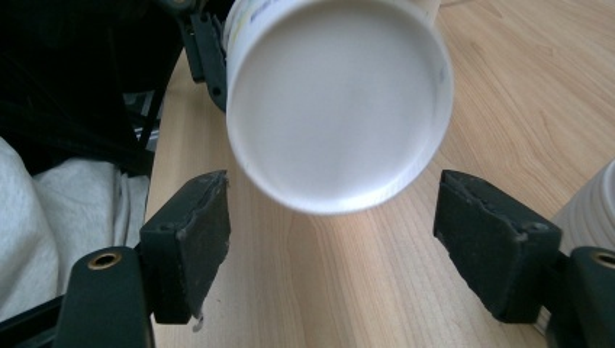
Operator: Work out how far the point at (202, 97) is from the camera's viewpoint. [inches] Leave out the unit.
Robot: 13.7
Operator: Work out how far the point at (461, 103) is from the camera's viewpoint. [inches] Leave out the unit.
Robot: 11.5
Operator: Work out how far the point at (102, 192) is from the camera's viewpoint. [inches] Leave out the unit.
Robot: 10.6
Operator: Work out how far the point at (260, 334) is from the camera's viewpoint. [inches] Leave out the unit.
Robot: 7.8
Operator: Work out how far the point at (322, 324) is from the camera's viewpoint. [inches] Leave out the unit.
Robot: 7.7
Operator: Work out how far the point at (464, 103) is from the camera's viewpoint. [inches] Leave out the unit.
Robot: 11.5
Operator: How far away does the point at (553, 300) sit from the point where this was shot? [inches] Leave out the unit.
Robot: 2.6
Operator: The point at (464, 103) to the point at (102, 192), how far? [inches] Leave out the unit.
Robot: 13.1
